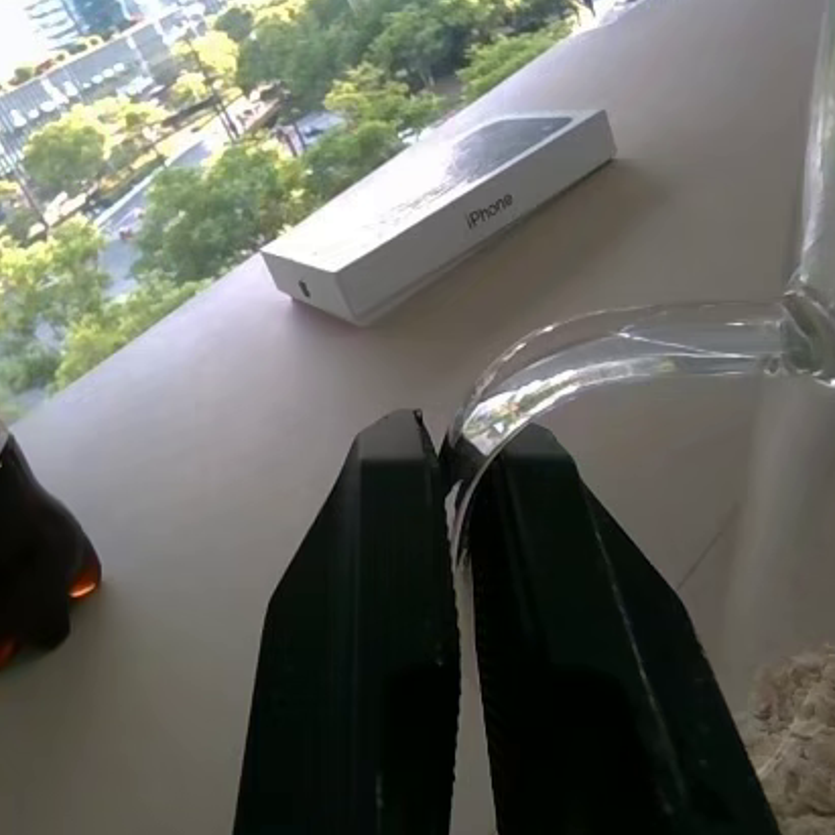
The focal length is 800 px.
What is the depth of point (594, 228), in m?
0.36
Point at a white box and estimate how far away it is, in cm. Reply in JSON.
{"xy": [350, 269], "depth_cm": 36.0}
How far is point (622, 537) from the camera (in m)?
0.07
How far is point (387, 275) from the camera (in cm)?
36.8
